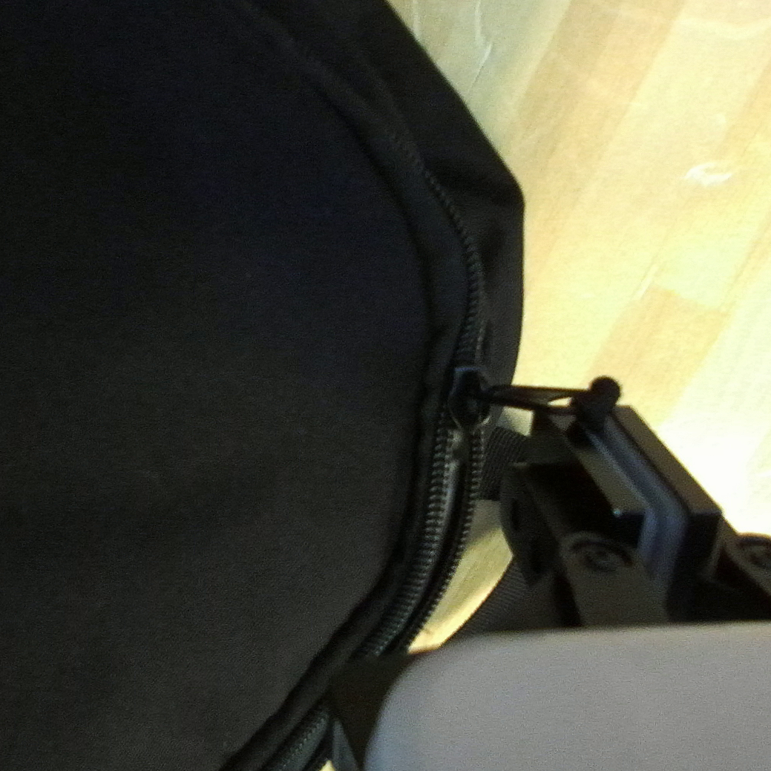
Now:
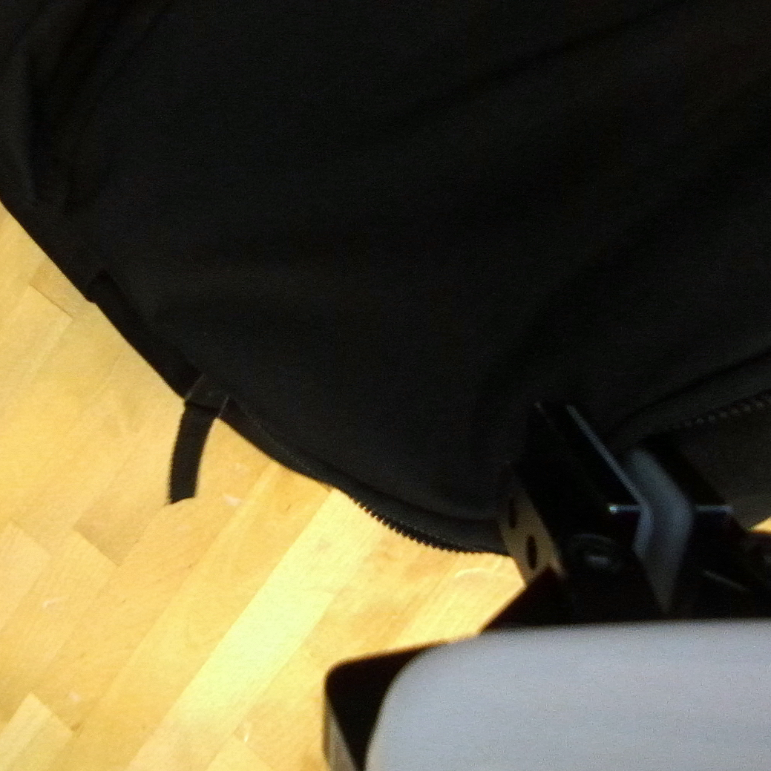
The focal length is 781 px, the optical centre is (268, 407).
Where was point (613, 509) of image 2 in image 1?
on the gripper
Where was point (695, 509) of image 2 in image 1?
on the gripper
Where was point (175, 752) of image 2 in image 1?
out of view
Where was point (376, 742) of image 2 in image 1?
on the gripper
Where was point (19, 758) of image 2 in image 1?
out of view
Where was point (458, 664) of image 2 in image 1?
on the gripper
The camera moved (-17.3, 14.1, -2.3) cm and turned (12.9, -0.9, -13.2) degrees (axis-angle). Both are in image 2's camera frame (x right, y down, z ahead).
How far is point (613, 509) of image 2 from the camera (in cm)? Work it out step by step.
Same point in image 1: it moves with the camera, so can't triangulate
Depth ≈ 12.0 cm
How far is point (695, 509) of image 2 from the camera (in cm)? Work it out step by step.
Same point in image 1: it moves with the camera, so can't triangulate
Depth ≈ 11.9 cm
